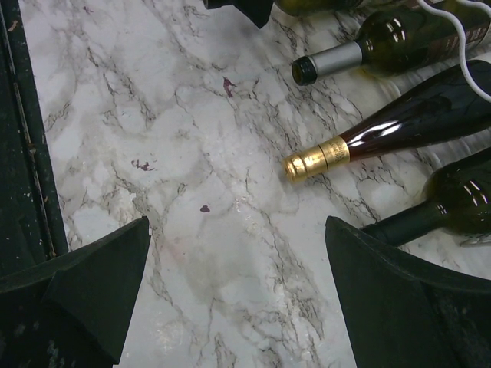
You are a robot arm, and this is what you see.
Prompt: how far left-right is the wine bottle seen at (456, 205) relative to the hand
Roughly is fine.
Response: right by 8 inches

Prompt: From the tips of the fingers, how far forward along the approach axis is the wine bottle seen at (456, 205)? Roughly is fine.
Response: approx. 3 inches

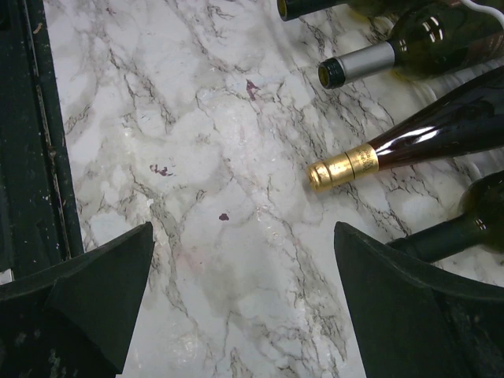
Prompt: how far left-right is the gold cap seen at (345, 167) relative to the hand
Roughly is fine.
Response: right by 4 inches

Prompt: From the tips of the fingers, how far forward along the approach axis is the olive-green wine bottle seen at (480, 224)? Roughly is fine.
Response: approx. 2 inches

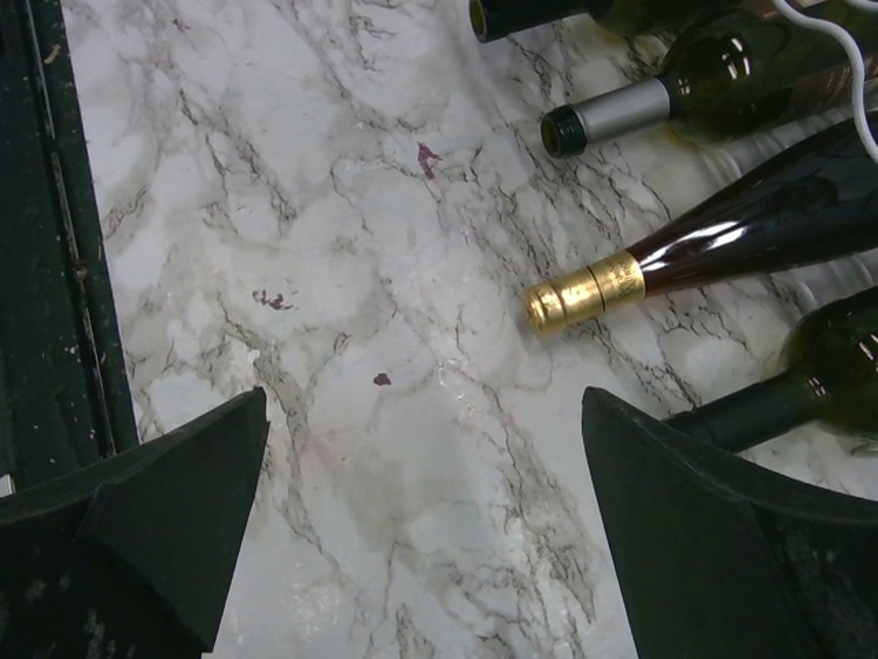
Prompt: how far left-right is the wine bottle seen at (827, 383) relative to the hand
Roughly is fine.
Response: right by 8 inches

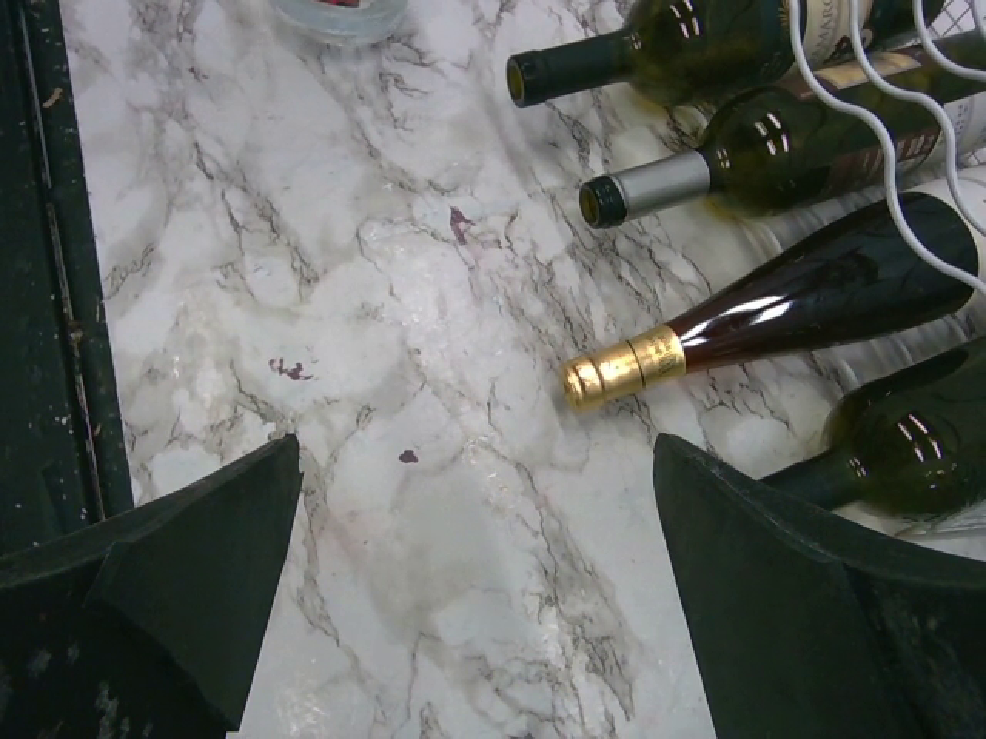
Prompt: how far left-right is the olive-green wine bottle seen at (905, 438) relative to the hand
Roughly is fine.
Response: right by 8 inches

